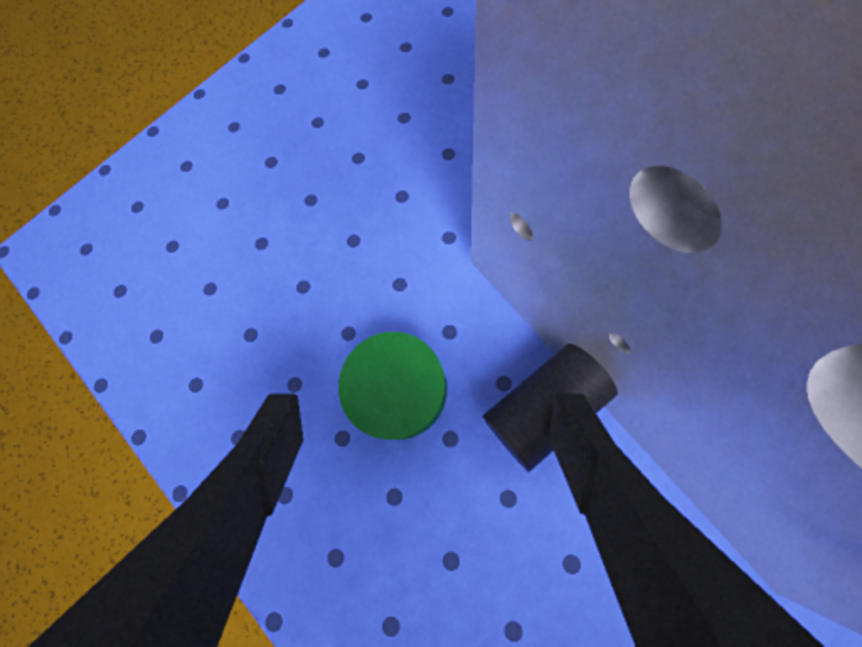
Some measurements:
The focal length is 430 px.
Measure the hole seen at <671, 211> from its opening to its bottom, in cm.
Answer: 1.1 cm
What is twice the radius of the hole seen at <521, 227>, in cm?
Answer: 1.0 cm
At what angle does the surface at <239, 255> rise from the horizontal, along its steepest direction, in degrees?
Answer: 0°
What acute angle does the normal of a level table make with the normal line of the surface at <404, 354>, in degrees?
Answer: 0°
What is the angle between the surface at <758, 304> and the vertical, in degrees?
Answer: 0°
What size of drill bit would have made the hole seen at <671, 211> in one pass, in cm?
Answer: 1.8 cm
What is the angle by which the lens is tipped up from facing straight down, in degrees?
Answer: 16°
